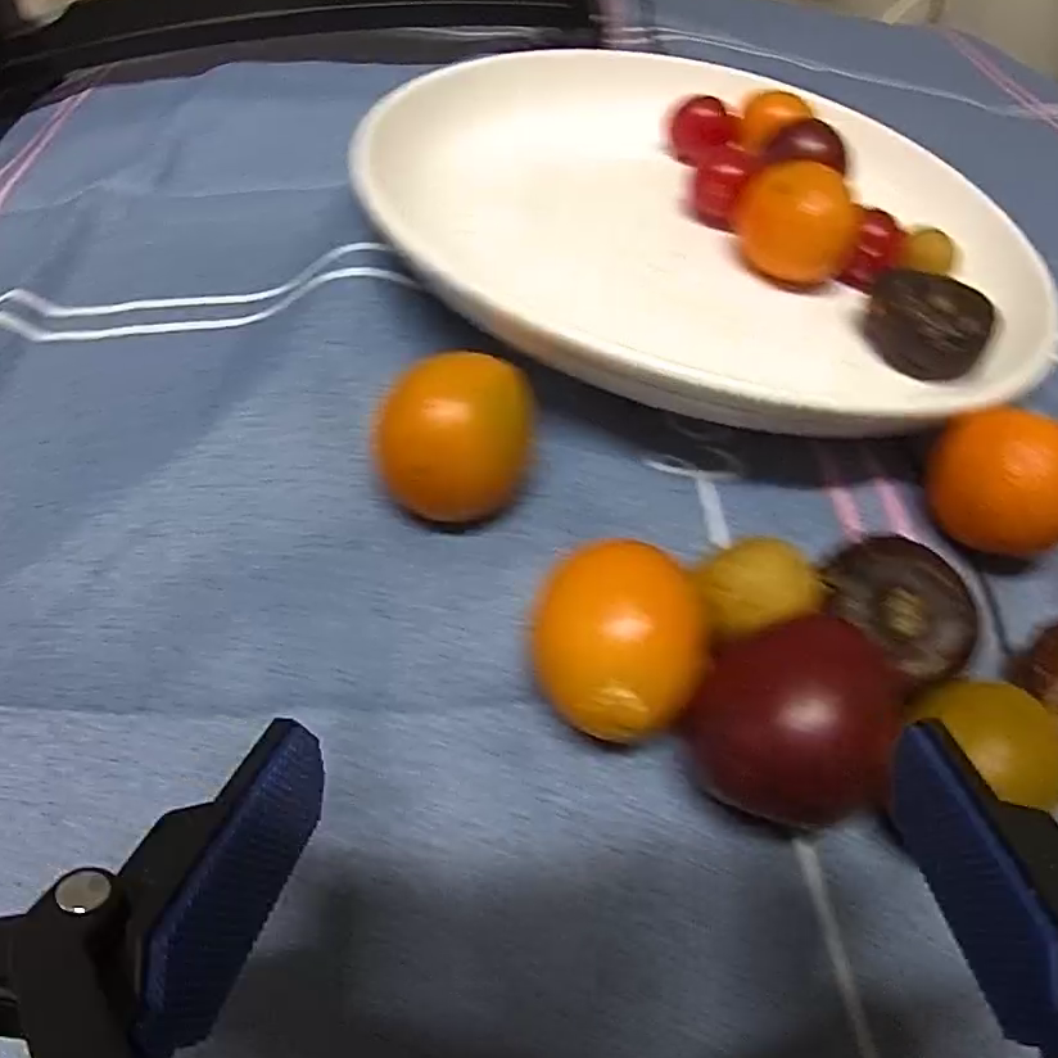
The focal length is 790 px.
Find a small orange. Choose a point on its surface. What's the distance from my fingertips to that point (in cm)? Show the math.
Where the fingertips would meet: pixel (603, 725), depth ~ 13.1 cm
Small orange: pixel (619, 634), depth ~ 14.0 cm
Forward = object depth - fingertip depth = 14.0 - 13.1 = 0.9 cm
Right of the fingertips ~ 0.3 cm
Down from the fingertips ~ -1.4 cm
Straight-line distance = sqrt(forward**2 + right**2 + down**2) = sqrt(0.9**2 + 0.3**2 + (-1.4)**2) = 1.7 cm
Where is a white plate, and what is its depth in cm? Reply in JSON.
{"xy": [527, 181], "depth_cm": 28.0}
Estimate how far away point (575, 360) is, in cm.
18.1
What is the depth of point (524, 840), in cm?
13.9
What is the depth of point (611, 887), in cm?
13.6
